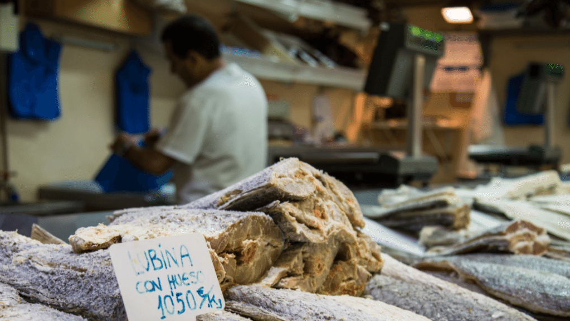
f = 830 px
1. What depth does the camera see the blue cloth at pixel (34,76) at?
I'd say 3.42 m.
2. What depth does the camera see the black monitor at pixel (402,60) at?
I'd say 2.93 m.
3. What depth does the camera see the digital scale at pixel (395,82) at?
I'd say 2.97 m.
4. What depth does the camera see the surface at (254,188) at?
I'd say 1.62 m.
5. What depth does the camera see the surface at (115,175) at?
I'd say 3.19 m.
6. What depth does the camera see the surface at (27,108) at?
I'd say 3.40 m.
